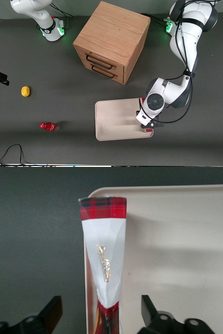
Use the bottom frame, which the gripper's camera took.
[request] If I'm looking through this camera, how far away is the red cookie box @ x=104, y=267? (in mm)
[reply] around 117 mm
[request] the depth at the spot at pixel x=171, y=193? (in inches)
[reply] around 8.2 in
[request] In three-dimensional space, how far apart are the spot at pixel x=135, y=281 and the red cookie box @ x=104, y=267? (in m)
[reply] around 0.126 m
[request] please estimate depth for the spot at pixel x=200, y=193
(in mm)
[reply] around 205 mm
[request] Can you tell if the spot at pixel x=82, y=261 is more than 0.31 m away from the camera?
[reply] no
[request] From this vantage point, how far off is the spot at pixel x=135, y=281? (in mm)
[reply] around 229 mm
